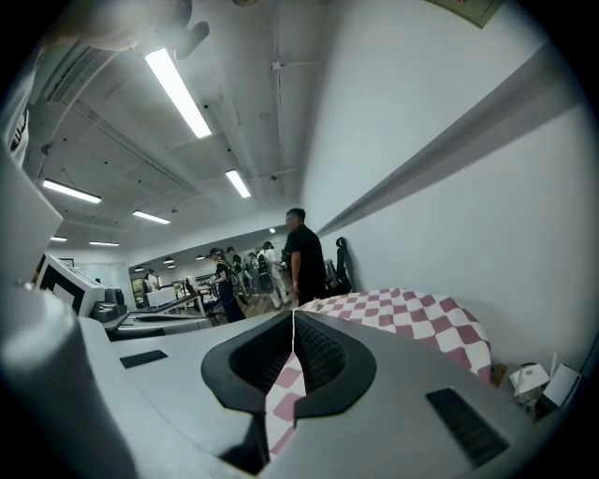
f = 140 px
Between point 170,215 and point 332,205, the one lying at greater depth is point 170,215.
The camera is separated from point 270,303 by 3.4 m.
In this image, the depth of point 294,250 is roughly 1.5 m.
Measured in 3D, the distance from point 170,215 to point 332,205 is 5.4 m.
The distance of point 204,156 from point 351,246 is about 3.3 m.
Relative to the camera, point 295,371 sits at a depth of 0.4 m.
